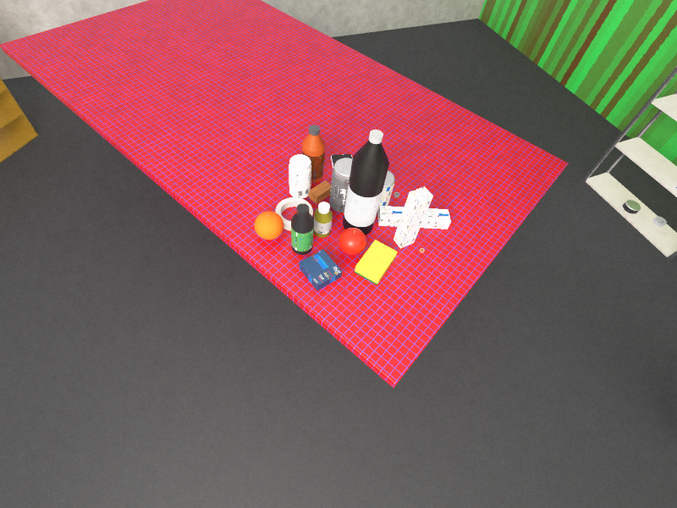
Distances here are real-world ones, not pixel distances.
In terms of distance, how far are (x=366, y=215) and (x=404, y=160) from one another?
371mm

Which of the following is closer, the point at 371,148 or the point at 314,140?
the point at 371,148

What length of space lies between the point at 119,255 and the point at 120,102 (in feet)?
2.464

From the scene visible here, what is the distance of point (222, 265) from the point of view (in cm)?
180.5

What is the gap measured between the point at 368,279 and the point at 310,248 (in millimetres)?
174

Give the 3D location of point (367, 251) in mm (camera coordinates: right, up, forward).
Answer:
(77, 8, 1015)

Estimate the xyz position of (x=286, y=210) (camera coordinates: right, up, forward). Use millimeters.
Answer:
(-149, 125, 1109)

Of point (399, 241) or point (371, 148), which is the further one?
point (399, 241)

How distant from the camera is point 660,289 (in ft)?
6.427

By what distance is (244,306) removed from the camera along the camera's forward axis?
5.556 feet

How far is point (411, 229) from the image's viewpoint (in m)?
1.007

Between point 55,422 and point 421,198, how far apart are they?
1.475 m

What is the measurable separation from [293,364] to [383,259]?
0.772m

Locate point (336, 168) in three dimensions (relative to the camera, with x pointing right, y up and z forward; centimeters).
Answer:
(-0.6, 22.6, 101.6)

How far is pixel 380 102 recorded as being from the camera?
57.48 inches

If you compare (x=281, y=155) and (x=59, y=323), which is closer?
(x=281, y=155)

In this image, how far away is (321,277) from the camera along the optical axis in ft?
3.139

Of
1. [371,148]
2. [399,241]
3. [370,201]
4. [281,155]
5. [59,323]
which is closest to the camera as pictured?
[371,148]

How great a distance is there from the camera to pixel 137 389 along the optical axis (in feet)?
4.780

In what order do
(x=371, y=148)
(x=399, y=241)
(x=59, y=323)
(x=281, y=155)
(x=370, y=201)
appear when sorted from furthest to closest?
1. (x=59, y=323)
2. (x=281, y=155)
3. (x=399, y=241)
4. (x=370, y=201)
5. (x=371, y=148)

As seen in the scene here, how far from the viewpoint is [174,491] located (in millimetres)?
1285

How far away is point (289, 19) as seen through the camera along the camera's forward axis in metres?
1.769

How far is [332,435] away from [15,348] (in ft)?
4.187
